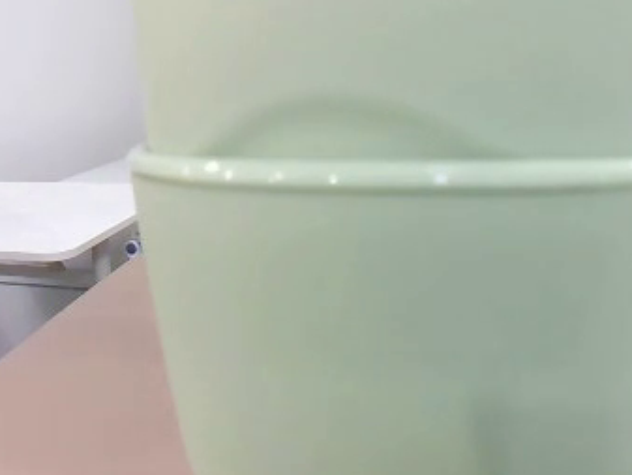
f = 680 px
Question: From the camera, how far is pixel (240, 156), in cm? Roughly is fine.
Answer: 7 cm.

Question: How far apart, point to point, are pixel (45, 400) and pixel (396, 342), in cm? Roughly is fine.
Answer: 57 cm.

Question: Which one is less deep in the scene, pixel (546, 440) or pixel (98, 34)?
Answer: Pixel (546, 440).

